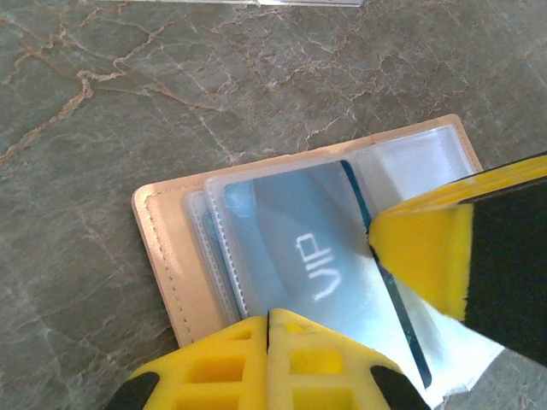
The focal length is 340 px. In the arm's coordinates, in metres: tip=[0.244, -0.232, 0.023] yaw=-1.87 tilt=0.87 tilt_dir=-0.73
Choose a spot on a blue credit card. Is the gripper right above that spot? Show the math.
Blue credit card: at (299, 248)
Spot straight below the gripper: (253, 328)
Error right in the image ≈ 0.014 m
Error up in the image ≈ 0.025 m
Image right, in the arm's axes = (cos(yaw), sin(yaw)) = (cos(-1.87), sin(-1.87)) = (-0.295, -0.956)
Image up, in the arm's axes = (-sin(yaw), cos(yaw)) = (0.956, -0.295)
Move = error right × image right + error up × image up = 0.014 × (-0.295, -0.956) + 0.025 × (0.956, -0.295) = (0.020, -0.021) m
New position = tip + move = (0.244, -0.232) + (0.020, -0.021) = (0.264, -0.253) m
Distance to move = √(0.020² + (-0.021)²) = 0.029 m
Lined up (within 0.02 m)? 0.029 ≥ 0.02, so no
